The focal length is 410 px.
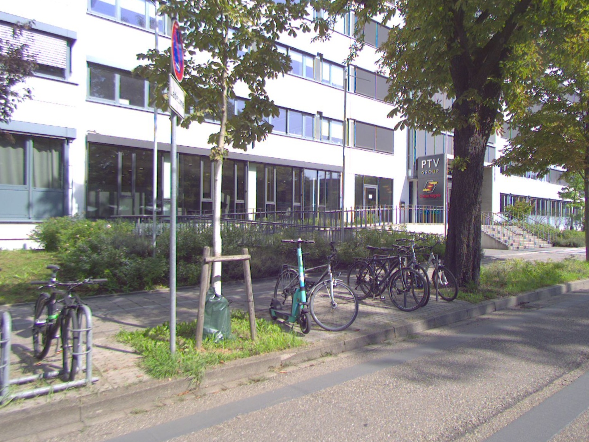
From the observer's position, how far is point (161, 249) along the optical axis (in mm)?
10126

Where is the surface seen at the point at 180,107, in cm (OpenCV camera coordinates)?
(-115, -110, 417)

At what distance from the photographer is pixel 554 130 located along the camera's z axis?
47.0ft

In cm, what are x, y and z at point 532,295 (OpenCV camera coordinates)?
(515, 155, 861)

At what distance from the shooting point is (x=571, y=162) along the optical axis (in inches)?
532

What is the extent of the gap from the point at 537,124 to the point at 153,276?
1403 cm

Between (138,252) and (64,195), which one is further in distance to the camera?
(64,195)

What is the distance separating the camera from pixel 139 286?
866 cm

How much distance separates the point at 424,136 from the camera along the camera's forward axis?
26.8 metres

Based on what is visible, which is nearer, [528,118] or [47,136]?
[47,136]

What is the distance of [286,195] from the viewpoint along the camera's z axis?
28020 mm

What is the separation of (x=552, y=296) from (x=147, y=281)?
8.80 metres

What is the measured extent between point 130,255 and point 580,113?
49.4 feet

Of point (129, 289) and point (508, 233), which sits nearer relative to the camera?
point (129, 289)

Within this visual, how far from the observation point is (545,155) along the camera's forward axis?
45.4 ft

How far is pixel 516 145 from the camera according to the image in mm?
15954

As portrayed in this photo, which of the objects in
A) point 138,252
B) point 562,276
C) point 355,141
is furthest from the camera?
point 355,141

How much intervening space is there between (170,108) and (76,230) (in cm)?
641

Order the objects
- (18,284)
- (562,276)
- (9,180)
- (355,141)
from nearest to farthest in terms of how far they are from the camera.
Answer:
(18,284) < (562,276) < (9,180) < (355,141)

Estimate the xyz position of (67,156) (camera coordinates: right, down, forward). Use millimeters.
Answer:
(-7288, -2006, 13518)

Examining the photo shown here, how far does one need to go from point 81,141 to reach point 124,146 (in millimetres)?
1487

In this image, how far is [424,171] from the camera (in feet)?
85.0

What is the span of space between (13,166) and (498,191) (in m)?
33.7
